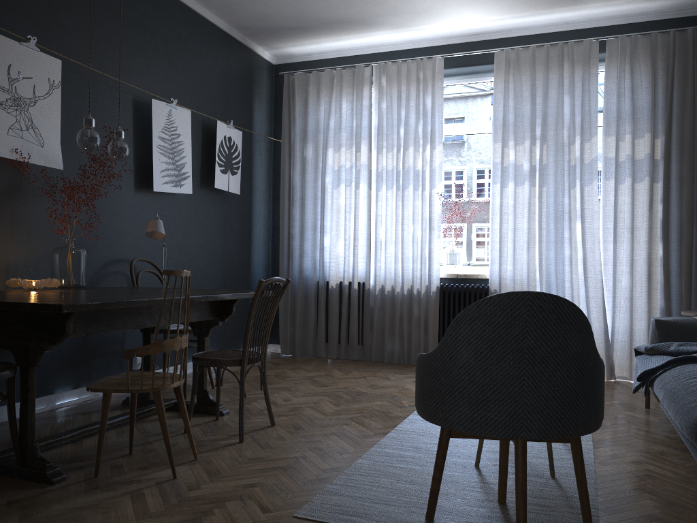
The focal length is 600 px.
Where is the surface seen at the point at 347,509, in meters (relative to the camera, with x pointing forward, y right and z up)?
(2.17, 0.00, -0.85)

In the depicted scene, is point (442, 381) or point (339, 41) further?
point (339, 41)

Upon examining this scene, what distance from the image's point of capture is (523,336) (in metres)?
1.81

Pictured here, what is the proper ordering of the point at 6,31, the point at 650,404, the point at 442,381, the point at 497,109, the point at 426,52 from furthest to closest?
the point at 426,52
the point at 497,109
the point at 650,404
the point at 6,31
the point at 442,381

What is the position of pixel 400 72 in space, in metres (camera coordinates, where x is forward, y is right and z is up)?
(5.52, 0.48, 1.81)

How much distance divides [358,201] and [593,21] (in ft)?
8.26

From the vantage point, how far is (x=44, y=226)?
357 cm

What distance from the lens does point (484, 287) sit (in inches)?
208

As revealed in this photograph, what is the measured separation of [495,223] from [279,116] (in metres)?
2.49

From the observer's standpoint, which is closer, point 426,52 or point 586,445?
point 586,445

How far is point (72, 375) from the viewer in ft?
12.4

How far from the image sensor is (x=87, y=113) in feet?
12.7

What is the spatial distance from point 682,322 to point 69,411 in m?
3.72

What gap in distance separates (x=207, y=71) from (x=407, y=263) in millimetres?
2397

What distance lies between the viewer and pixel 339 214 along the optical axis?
227 inches

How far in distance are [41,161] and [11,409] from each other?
158cm

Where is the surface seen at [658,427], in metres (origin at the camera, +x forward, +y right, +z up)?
(3.41, 1.75, -0.88)

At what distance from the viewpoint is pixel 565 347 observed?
1.83 m

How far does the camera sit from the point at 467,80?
18.6ft

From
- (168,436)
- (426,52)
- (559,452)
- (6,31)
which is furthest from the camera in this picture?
(426,52)

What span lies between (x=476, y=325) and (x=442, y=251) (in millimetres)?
3984

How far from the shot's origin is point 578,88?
5.02 metres
